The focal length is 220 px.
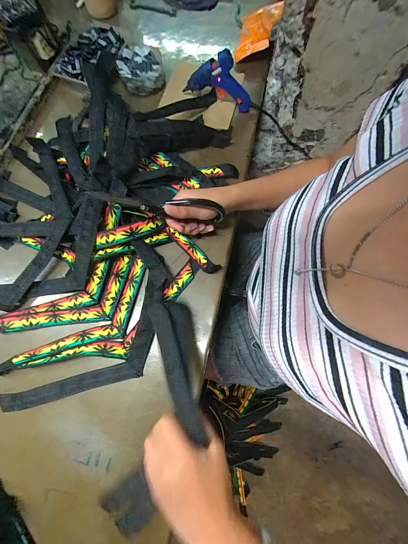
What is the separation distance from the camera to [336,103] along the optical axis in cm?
41.6

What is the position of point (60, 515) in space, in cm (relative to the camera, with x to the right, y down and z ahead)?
(-19.5, 33.0, 30.1)

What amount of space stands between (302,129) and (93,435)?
26.67 inches

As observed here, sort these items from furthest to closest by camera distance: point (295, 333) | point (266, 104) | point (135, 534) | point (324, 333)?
1. point (266, 104)
2. point (135, 534)
3. point (295, 333)
4. point (324, 333)

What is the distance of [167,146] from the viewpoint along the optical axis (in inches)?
16.77

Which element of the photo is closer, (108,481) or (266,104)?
(108,481)

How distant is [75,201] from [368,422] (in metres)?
0.463

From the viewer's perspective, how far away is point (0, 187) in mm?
431

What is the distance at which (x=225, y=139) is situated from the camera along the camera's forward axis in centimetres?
44.5

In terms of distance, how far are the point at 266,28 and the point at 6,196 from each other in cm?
62.0

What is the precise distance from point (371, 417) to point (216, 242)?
0.992 feet

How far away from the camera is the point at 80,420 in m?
0.329

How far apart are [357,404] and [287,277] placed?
0.123 m

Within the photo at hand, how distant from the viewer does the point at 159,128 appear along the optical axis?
0.409 m

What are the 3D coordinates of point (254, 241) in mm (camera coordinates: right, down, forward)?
(125, -76, 552)

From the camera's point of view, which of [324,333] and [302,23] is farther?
[302,23]

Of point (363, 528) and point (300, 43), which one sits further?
point (363, 528)

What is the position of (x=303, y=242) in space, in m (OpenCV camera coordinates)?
(0.104, -0.030, 0.232)

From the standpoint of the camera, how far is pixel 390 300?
15.3 cm

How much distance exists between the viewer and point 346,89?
392mm

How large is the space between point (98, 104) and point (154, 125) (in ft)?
0.412

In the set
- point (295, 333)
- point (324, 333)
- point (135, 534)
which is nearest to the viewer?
point (324, 333)

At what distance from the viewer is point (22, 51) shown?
47.6cm
